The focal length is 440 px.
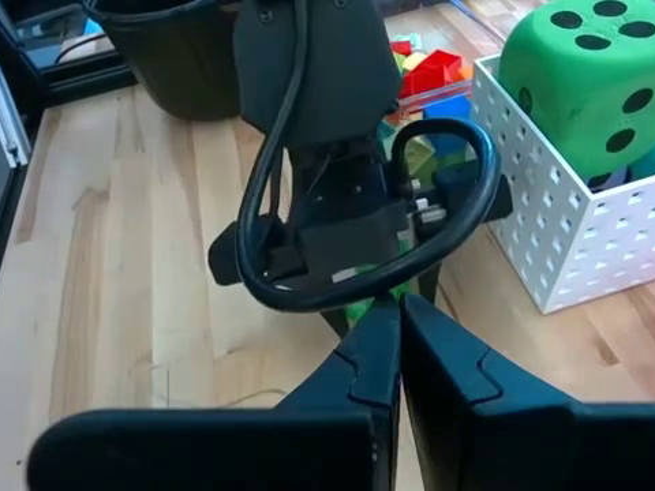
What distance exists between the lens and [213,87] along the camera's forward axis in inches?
18.58

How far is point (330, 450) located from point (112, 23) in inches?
18.62

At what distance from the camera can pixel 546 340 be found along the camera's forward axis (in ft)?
0.966

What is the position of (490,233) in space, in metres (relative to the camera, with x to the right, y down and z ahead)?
(0.134, -0.010, 0.356)

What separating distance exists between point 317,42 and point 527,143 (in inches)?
6.05

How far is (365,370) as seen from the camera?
67 mm

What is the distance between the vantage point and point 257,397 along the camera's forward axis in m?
0.309

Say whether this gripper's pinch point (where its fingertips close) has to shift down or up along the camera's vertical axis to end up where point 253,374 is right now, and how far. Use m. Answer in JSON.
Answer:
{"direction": "down", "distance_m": 0.073}

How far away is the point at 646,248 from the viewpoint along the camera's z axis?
0.855 ft

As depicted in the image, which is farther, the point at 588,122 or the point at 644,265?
the point at 644,265

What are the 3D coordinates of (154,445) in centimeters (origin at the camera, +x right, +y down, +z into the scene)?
(-1.4, 1.6, 3.7)

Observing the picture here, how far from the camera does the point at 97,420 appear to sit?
3.7cm

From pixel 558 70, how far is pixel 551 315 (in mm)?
169

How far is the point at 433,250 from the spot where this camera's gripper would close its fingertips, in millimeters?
22

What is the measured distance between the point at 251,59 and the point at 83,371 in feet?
0.939

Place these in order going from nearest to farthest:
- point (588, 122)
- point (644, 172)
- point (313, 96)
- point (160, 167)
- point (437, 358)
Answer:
point (437, 358), point (313, 96), point (588, 122), point (644, 172), point (160, 167)

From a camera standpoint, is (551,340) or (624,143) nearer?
(624,143)

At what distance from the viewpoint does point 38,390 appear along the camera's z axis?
0.344m

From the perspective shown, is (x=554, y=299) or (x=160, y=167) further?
(x=160, y=167)

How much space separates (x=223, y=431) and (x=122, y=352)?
1.165 ft

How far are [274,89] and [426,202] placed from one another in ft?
0.398

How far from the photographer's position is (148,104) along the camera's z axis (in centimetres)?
56.4

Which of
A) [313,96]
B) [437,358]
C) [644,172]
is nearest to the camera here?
[437,358]

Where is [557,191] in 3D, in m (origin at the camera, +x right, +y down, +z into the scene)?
(0.129, -0.030, 0.239)

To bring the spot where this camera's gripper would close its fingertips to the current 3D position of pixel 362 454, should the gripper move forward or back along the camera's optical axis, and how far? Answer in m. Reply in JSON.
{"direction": "back", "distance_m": 0.072}

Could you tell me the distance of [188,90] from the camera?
0.471 m

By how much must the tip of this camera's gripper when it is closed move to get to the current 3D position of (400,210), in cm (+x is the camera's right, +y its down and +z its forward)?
(1.5, -3.4, 9.9)
